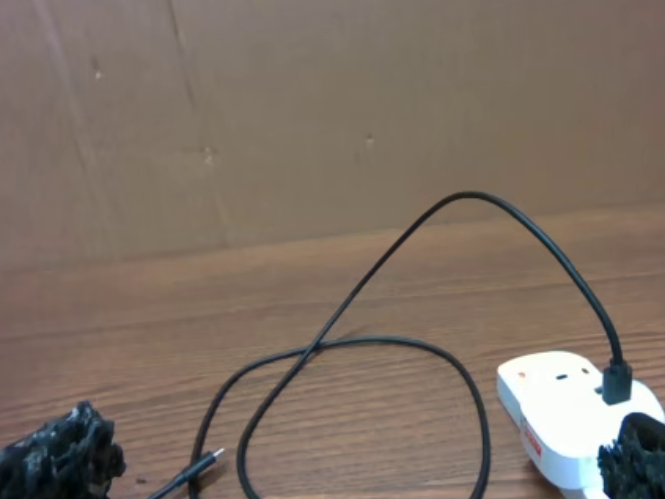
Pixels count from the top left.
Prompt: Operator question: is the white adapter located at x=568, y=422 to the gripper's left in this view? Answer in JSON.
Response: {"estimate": false}

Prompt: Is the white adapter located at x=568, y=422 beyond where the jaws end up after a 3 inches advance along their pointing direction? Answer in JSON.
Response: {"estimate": true}

